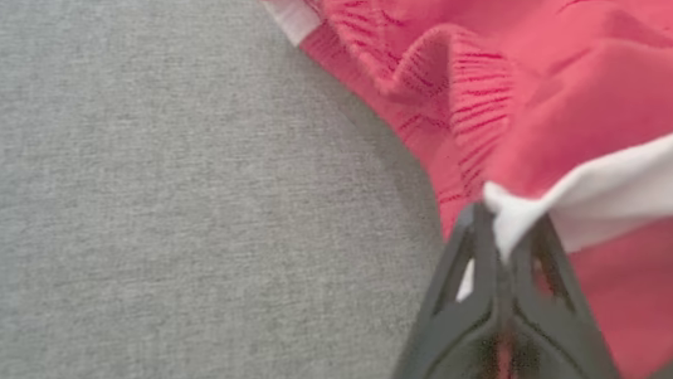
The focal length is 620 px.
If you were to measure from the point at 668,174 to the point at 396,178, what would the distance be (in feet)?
0.370

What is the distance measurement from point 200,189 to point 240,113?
3.1 cm

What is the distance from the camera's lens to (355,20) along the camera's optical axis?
0.179 m

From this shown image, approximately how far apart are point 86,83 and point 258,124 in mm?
56

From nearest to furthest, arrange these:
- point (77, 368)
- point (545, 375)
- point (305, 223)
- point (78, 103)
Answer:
point (545, 375) < point (77, 368) < point (305, 223) < point (78, 103)

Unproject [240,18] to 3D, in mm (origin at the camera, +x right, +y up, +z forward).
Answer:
(-34, 64, 244)

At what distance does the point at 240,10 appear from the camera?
0.810 ft

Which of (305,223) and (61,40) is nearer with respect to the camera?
(305,223)

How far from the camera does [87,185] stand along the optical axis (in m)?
0.199

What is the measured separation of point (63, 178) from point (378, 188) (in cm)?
8.9

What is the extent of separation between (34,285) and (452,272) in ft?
0.434

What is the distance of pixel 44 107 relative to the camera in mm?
216

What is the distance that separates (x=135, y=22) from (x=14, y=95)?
47 mm

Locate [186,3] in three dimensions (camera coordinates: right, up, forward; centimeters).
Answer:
(-5.4, 7.0, 24.8)

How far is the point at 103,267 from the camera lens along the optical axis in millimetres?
185

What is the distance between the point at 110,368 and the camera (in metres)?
0.170

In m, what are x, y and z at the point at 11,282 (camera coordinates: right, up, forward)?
(-0.081, -0.024, 0.183)

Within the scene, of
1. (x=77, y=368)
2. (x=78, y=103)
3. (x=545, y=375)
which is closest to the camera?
(x=545, y=375)

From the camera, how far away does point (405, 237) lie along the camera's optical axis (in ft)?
0.620

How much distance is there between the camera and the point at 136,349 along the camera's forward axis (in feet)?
0.566

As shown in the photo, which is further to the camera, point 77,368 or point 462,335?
point 77,368

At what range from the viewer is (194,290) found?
18.1 cm

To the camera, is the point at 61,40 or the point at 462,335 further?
the point at 61,40
